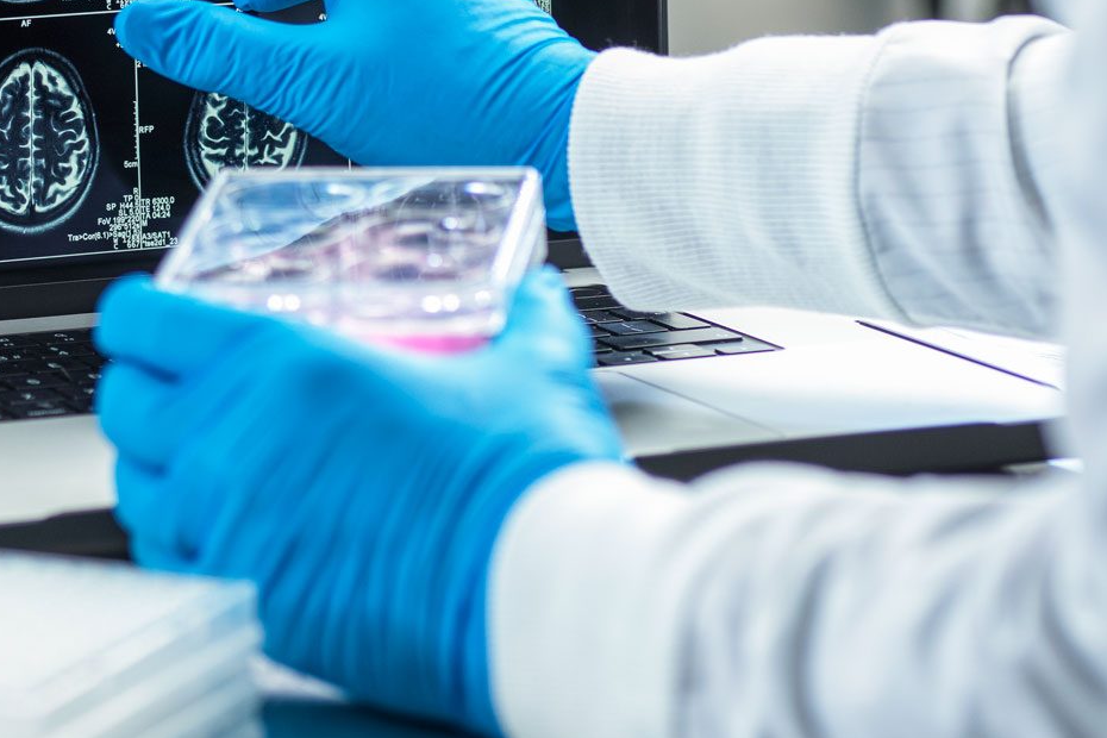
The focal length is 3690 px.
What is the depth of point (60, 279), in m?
1.135
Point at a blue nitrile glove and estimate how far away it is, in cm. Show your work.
Position in the image: (345, 474)
Edges: (102, 402), (617, 460)
Apparent span = √((617 - 102)² + (460 - 402)²) = 518 px
Real span ≈ 12.0 cm
Distance from the camera = focal length × real span / apparent span = 3690 × 12.0 / 518 = 85.5 cm
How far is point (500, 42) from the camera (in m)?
1.099
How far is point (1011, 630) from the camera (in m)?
0.771
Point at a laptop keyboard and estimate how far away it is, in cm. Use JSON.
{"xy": [74, 364], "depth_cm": 106.8}
